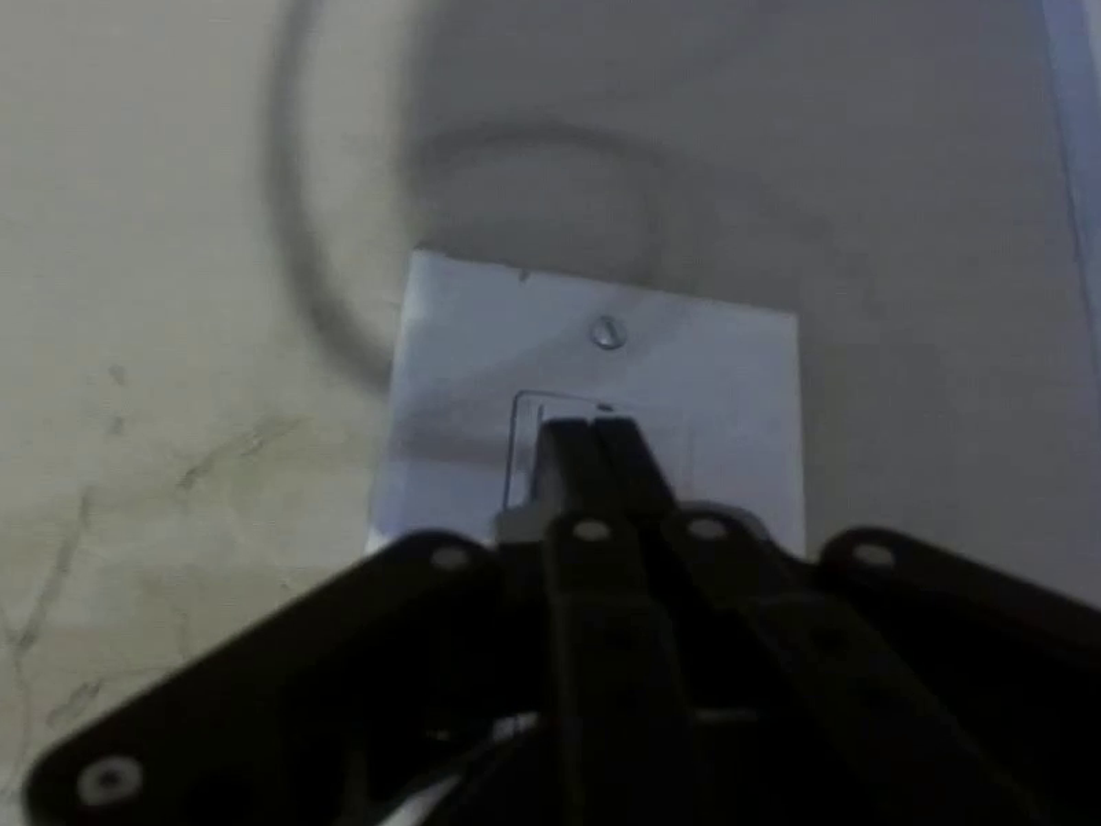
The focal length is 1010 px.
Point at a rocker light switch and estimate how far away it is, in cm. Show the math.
Location: (593, 377)
Edge pixels: (389, 401), (800, 401)
Span in pixels = 800 - 389 = 411 px
Real span ≈ 8.2 cm
Distance = focal length · real span / span in pixels = 1010 · 8.2 / 411 = 20.2 cm
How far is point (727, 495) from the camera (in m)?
0.190
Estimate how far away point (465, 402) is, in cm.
19.0
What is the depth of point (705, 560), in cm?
12.2
